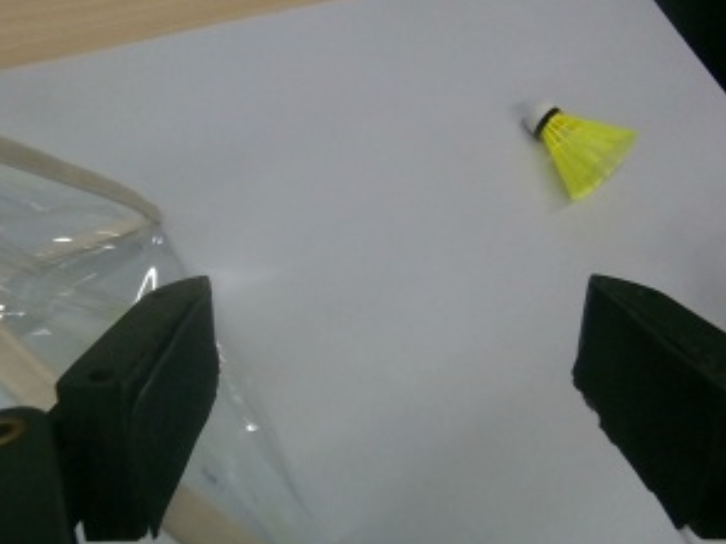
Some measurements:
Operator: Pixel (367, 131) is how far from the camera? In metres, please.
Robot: 0.403 metres
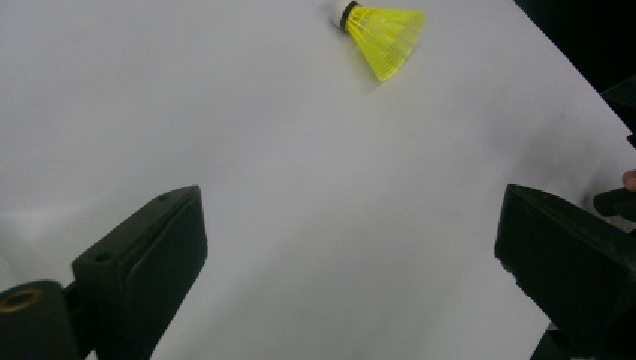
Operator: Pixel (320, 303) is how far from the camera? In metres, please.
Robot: 0.233 metres
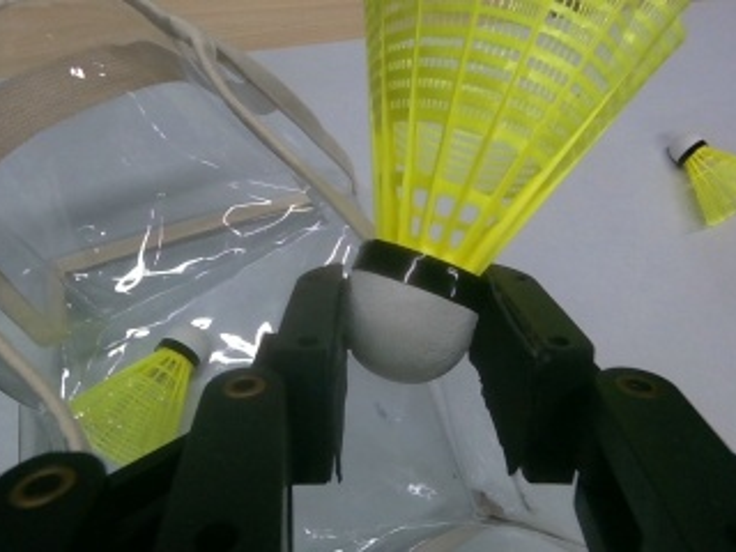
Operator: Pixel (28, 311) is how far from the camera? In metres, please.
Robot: 0.235 metres
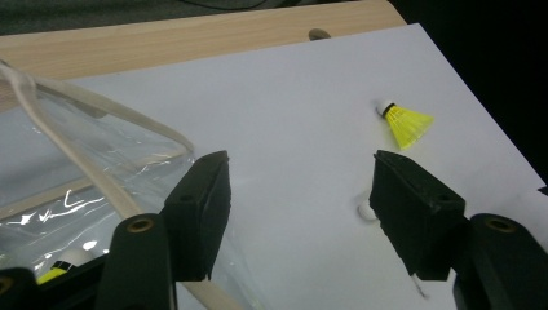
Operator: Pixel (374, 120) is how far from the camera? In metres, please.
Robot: 0.454 metres
